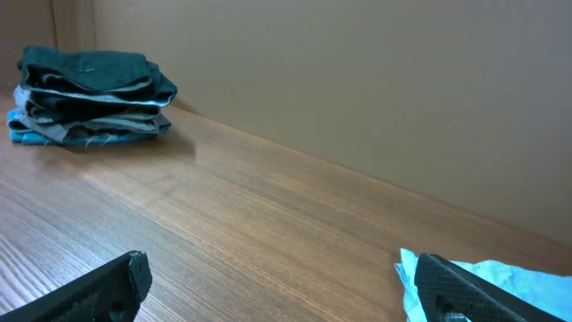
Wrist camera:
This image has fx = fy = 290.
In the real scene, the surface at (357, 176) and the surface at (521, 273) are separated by 30.2 cm, point to point.
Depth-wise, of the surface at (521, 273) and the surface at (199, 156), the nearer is the surface at (521, 273).
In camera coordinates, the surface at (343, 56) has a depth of 58.0 cm.
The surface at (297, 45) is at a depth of 61.6 cm.
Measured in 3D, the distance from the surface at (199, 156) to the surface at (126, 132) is 14.8 cm.
